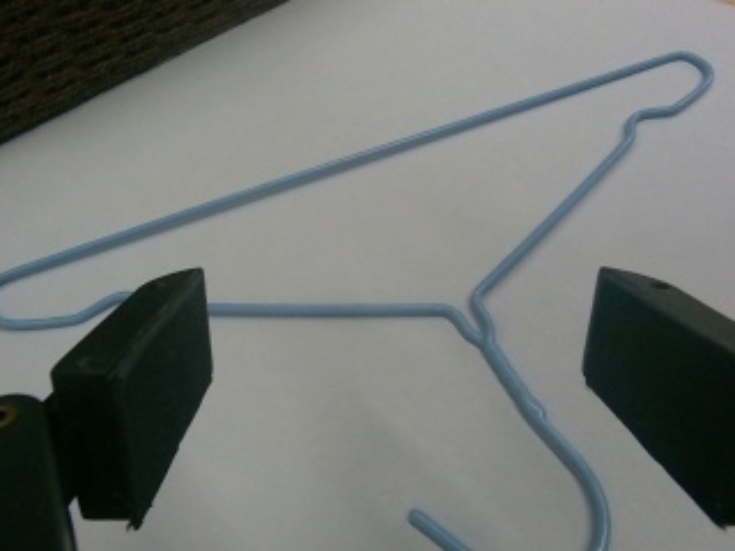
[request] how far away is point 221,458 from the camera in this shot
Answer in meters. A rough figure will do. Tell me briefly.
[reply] Around 0.18 m.
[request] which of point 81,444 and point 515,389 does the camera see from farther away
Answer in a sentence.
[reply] It would be point 515,389.
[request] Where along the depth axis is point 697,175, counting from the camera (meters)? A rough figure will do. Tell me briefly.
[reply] Looks like 0.24 m.
